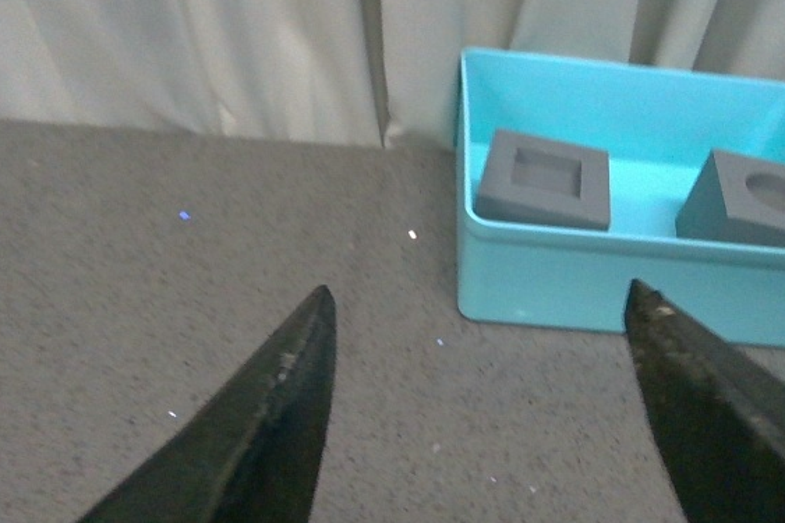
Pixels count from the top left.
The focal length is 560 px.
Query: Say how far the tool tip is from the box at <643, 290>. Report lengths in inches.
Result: 1.1 in.
